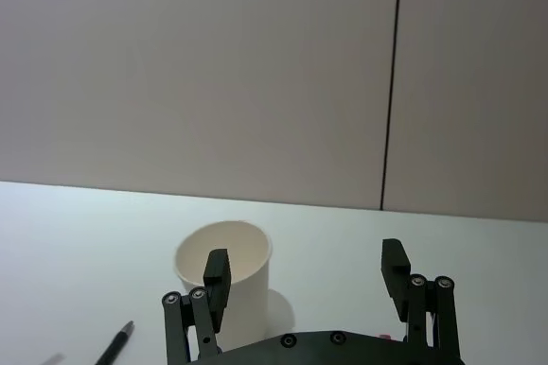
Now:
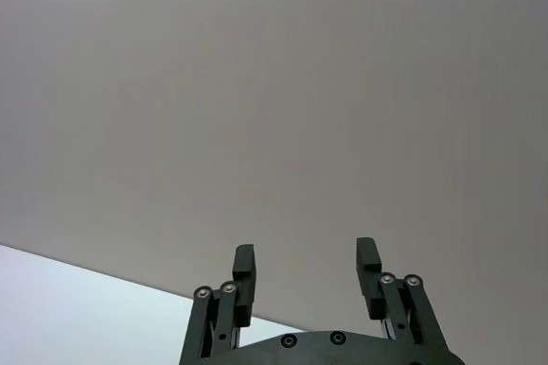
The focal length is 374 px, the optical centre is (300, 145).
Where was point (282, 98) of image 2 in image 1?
[188, 40]
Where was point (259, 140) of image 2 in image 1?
[176, 72]
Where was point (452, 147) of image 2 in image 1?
[305, 67]
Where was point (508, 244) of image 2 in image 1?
[343, 124]
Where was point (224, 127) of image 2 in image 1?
[147, 65]
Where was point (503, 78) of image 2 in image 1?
[330, 20]
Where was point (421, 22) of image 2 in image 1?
out of view
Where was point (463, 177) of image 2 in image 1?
[313, 85]
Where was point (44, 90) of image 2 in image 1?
out of view
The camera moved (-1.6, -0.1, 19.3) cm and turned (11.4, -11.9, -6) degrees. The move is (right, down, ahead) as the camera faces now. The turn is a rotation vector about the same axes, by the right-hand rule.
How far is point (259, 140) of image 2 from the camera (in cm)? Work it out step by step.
Same point in image 1: (176, 72)
Lens distortion: small
Corrected for the turn = (176, 72) rotated by (-11.4, 11.9, 6) degrees = (263, 141)
Parallax in x = 263 - 259 = 4 px, too small to triangulate
Depth ≈ 43.1 cm
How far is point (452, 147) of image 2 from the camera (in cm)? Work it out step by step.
Same point in image 1: (305, 67)
Lens distortion: small
Corrected for the turn = (305, 67) rotated by (-11.4, 11.9, 6) degrees = (388, 147)
Parallax in x = 388 - 452 = -64 px
Pixels from centre = 388 - 300 = 88 px
Depth = (focal length * move right - pixels from centre * move ahead) / parallax = (374 * (-1.6) - 88 * 19.3) / (-64) = (-598.4 - 1698.4) / (-64) = -2296.8 / (-64) = 35.9 cm
